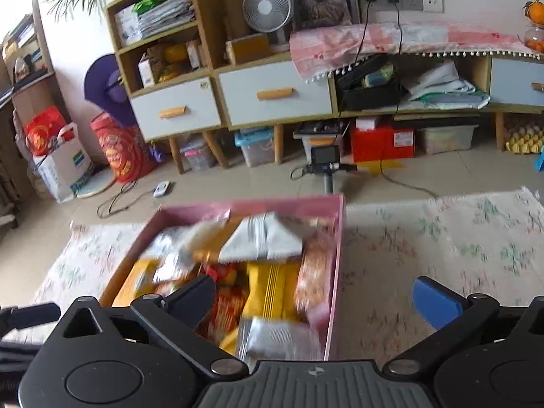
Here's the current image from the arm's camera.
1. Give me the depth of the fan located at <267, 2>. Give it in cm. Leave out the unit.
85.7
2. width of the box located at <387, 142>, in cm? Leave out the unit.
13.0
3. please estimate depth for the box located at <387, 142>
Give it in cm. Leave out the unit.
103.1
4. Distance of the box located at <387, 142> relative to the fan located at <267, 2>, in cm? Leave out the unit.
65.3
